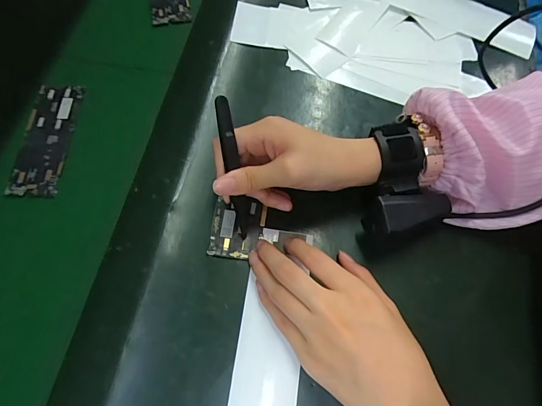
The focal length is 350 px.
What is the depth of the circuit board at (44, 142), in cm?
33.8
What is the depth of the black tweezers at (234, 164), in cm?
27.6
